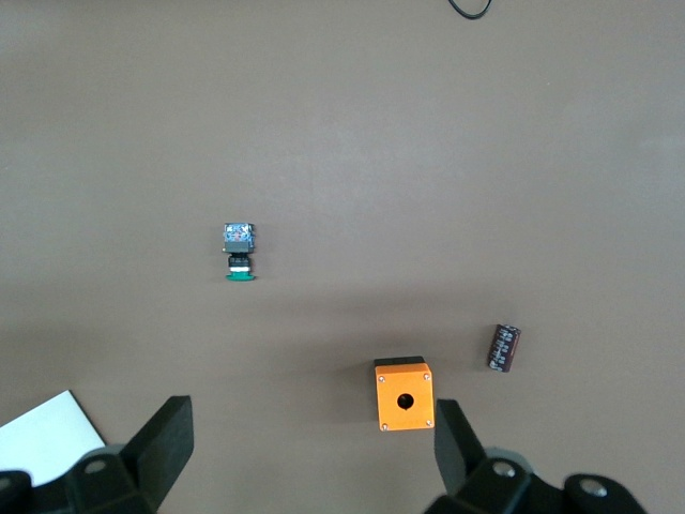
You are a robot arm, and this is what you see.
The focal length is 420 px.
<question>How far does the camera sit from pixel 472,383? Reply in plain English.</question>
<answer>The photo places pixel 472,383 at a depth of 24 inches.</answer>
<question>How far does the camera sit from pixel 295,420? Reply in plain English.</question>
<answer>The photo places pixel 295,420 at a depth of 24 inches.</answer>
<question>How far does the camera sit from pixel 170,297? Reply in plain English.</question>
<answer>The photo places pixel 170,297 at a depth of 24 inches.</answer>
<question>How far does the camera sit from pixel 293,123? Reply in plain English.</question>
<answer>The photo places pixel 293,123 at a depth of 23 inches.</answer>
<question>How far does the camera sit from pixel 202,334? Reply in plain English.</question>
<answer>The photo places pixel 202,334 at a depth of 24 inches.</answer>
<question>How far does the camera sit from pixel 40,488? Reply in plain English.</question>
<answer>The photo places pixel 40,488 at a depth of 4 inches.</answer>
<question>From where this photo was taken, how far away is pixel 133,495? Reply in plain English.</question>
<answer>Pixel 133,495 has a depth from the camera of 4 inches.</answer>
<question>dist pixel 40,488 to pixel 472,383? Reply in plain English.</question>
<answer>Between pixel 40,488 and pixel 472,383, the distance is 23 inches.</answer>
